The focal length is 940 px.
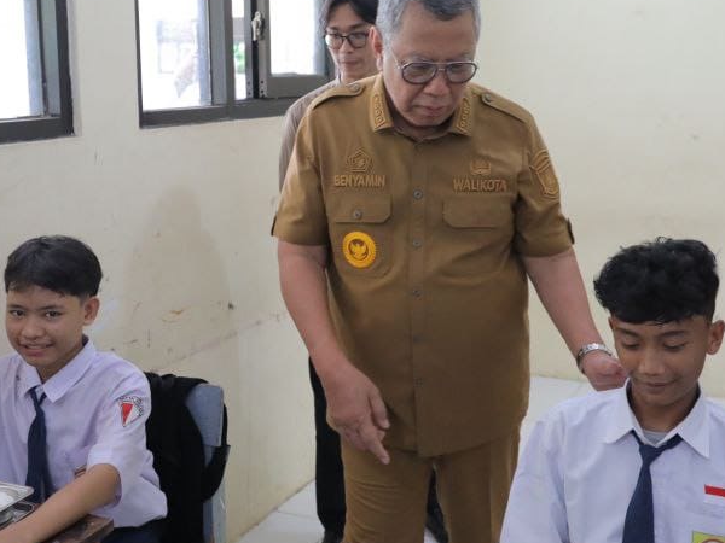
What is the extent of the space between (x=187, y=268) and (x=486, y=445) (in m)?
1.09

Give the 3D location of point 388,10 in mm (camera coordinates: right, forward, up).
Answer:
(47, 1671, 475)

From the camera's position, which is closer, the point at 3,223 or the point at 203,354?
the point at 3,223

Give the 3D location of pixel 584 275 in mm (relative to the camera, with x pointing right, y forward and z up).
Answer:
(1056, 4456, -17)

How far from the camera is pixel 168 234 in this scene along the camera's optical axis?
2520mm

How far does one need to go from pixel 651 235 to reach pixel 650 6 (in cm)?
101

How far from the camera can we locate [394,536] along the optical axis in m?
1.87

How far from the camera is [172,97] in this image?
2639mm

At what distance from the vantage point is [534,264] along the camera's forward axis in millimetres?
1891

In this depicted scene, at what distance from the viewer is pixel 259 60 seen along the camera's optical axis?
2949 millimetres

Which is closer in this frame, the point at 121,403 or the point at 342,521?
the point at 121,403

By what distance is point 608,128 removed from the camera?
13.8 feet

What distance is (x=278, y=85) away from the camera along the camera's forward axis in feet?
10.0

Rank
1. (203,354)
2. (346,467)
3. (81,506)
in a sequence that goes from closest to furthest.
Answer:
1. (81,506)
2. (346,467)
3. (203,354)

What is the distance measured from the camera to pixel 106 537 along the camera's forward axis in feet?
6.29

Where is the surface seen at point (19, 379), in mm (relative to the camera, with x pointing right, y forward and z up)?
(-668, 1856, -209)

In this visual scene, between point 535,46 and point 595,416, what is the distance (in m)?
3.06

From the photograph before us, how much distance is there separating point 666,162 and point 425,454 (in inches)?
108

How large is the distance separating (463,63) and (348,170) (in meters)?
0.31

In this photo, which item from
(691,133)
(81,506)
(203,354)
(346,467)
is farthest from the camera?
(691,133)

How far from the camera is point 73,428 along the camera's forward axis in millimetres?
1821

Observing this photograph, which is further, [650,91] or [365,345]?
[650,91]

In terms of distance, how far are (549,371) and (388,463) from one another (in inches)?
117
